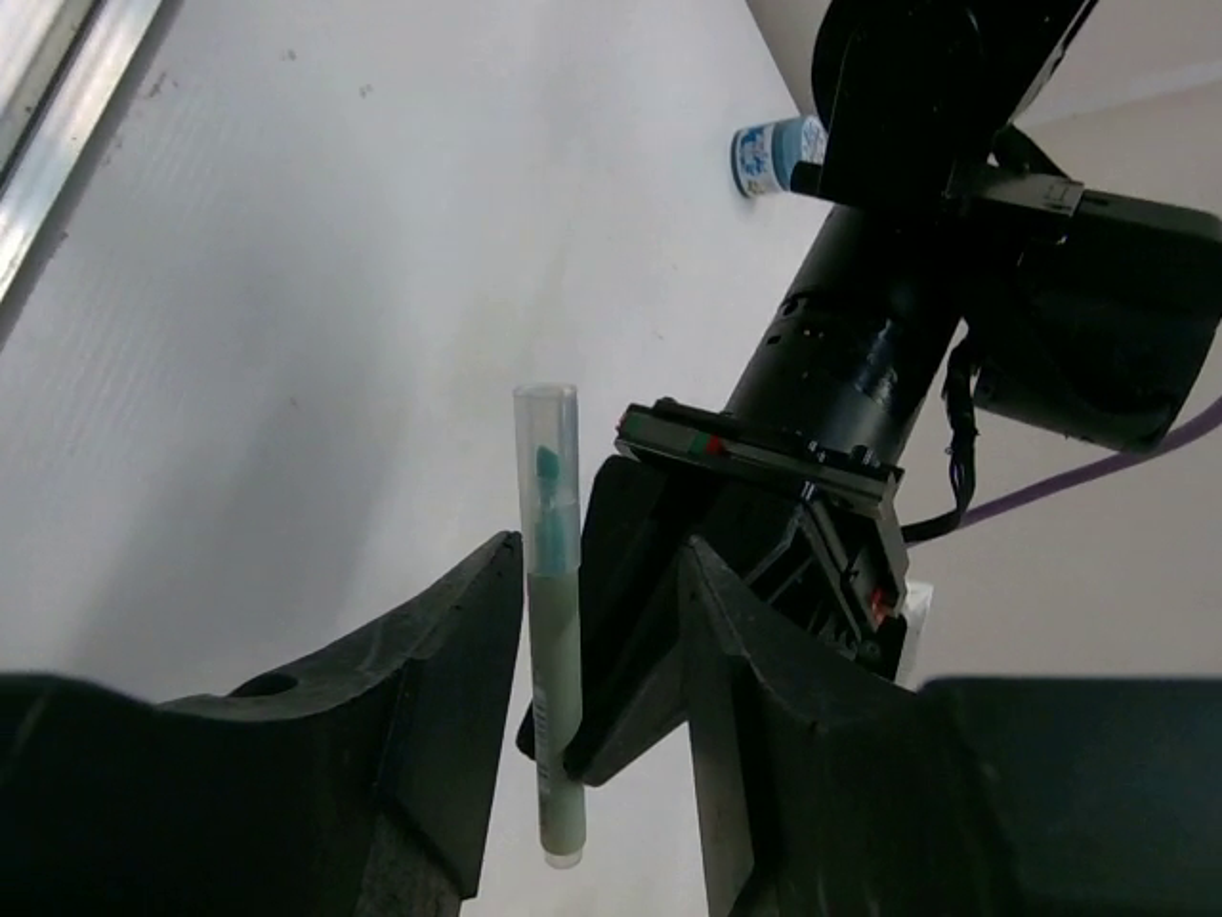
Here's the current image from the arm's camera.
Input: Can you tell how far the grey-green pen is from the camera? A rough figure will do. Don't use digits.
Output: Six inches.
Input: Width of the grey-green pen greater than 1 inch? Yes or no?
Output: No.
